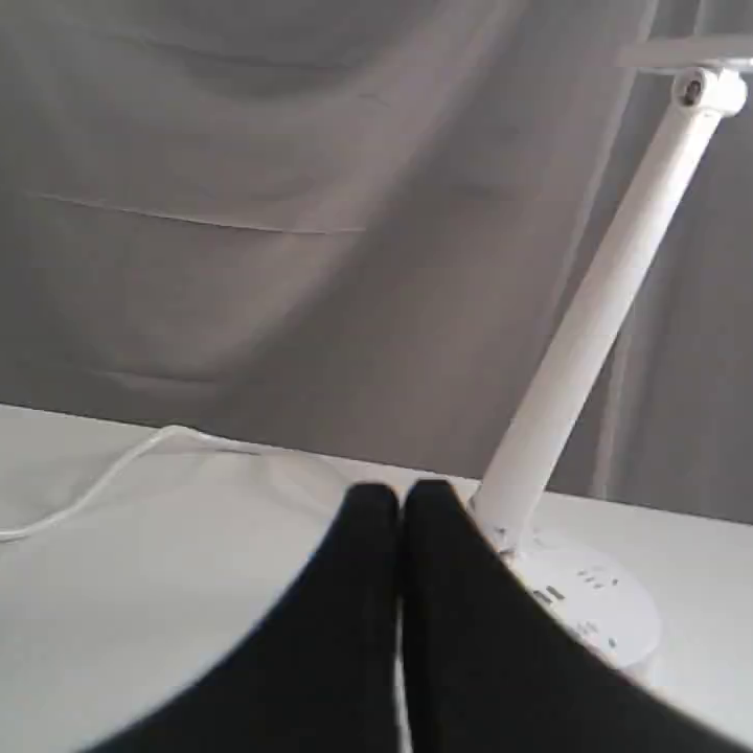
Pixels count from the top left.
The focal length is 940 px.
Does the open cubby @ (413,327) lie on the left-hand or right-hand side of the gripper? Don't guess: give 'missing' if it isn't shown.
missing

